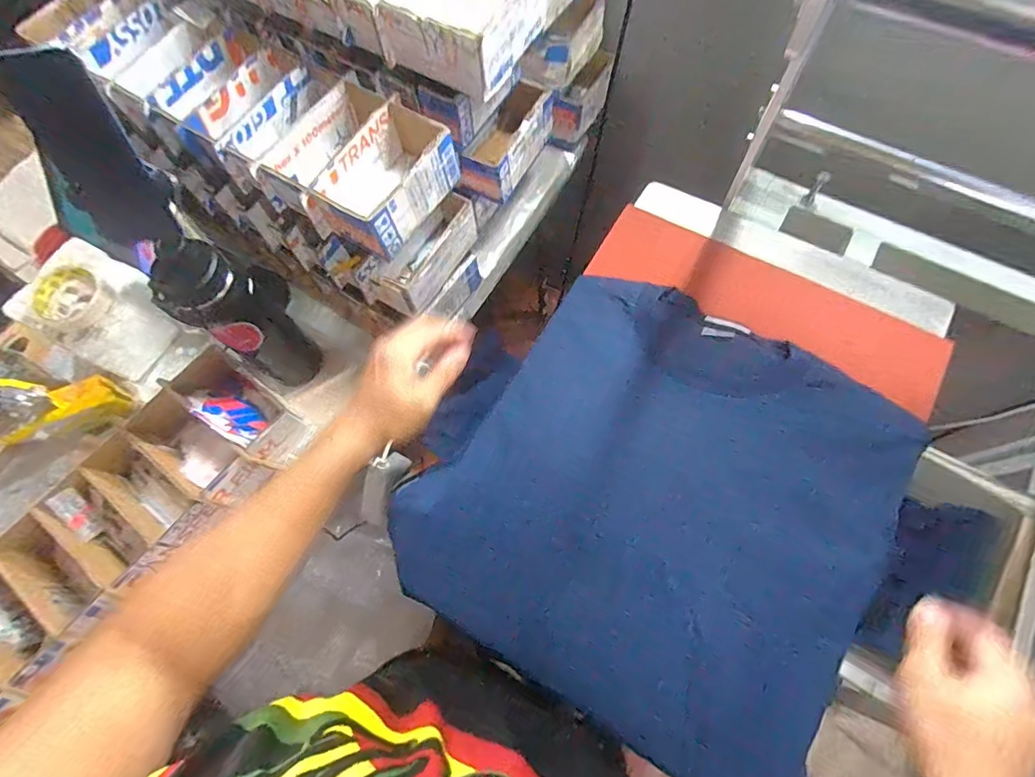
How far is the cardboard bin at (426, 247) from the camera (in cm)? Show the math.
Edges: (470, 201), (386, 306)
Physical size ≈ 17.6 cm
Apparent size = sqrt((470 - 386)^2 + (306 - 201)^2) = 134 px
Focal length ≈ 490 px
Distance = focal length * physical size / apparent size = 490 * 17.6 / 134 = 64.4 cm
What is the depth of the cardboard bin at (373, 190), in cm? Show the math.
Edges: (436, 122), (341, 237)
Physical size ≈ 17.9 cm
Apparent size = sqrt((436 - 341)^2 + (237 - 122)^2) = 149 px
Distance = focal length * physical size / apparent size = 490 * 17.9 / 149 = 58.9 cm
